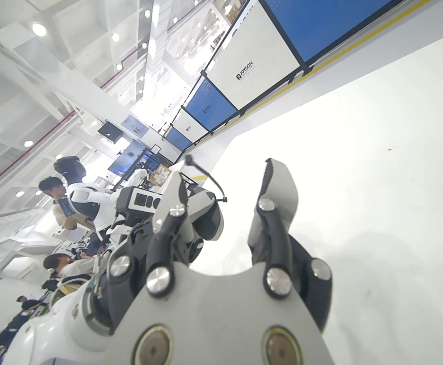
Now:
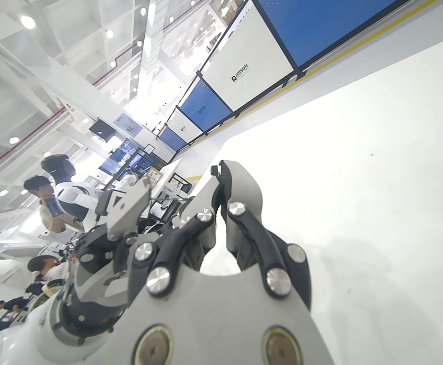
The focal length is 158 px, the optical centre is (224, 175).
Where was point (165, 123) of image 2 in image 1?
[171, 124]
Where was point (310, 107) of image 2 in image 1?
[320, 103]
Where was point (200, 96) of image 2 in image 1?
[205, 95]
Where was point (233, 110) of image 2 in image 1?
[238, 108]
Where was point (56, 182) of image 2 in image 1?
[68, 183]
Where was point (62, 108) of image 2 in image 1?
[72, 111]
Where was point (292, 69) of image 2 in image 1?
[298, 65]
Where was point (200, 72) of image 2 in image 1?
[204, 71]
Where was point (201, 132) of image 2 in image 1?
[206, 131]
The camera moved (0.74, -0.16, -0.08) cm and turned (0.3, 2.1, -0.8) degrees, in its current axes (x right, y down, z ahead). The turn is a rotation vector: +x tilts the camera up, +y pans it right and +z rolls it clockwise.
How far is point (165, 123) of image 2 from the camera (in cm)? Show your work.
Match in image 1: (171, 124)
Lens distortion: small
With the camera's turn undone = (171, 124) rotated by (-0.3, -2.1, 0.8) degrees = (165, 123)
Shift in x = 165 − 165 = 0 px, too small to triangulate
Estimated depth ≈ 418.3 cm
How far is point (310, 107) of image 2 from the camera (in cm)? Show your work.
Match in image 1: (320, 103)
Lens distortion: small
With the camera's turn undone = (320, 103) rotated by (-0.3, -2.1, 0.8) degrees = (313, 107)
Shift in x = 313 − 310 = 3 px, too small to triangulate
Estimated depth ≈ 39.6 cm
